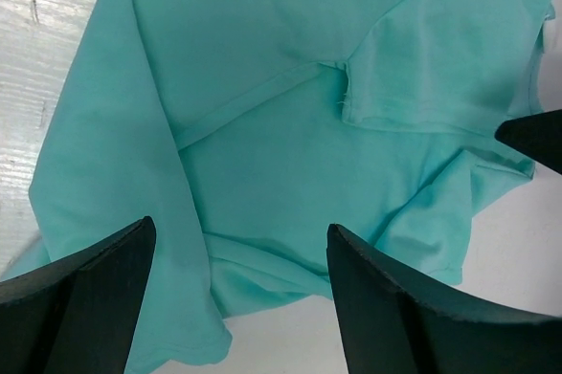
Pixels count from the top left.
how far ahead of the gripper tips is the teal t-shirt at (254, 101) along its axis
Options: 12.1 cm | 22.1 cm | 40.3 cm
12.1 cm
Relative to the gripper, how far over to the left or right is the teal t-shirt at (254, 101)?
0.4 cm to the right
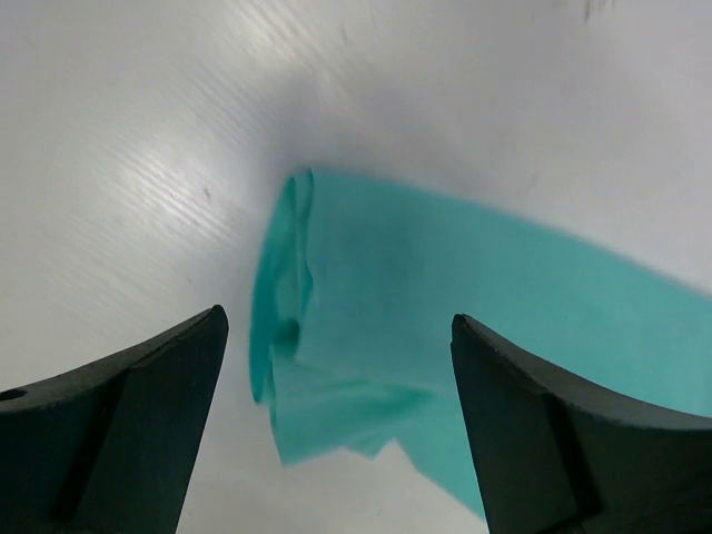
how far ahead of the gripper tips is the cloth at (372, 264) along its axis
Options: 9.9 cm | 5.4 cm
9.9 cm
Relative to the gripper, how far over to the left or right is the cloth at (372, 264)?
1.6 cm to the right
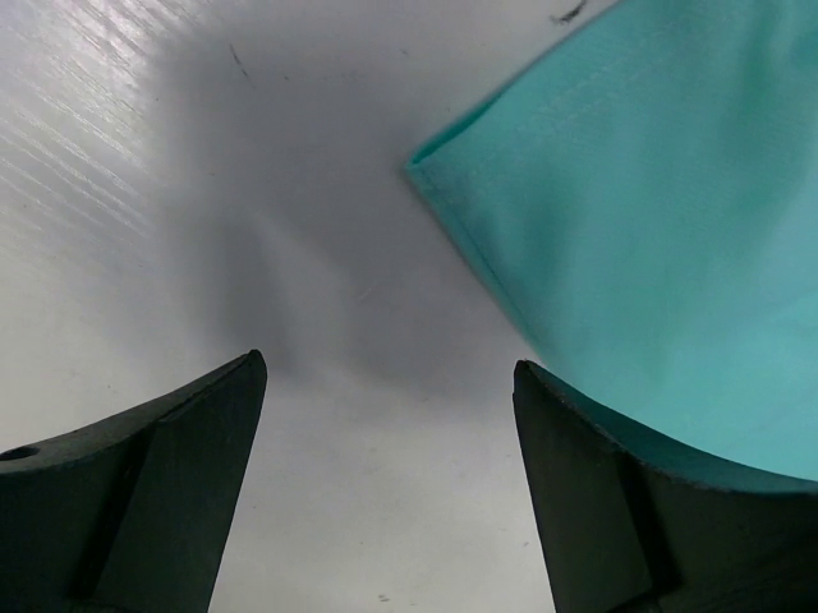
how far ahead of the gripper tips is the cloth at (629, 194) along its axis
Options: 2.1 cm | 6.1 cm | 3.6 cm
3.6 cm
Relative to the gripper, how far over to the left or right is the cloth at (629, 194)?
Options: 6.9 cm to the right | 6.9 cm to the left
6.9 cm to the right
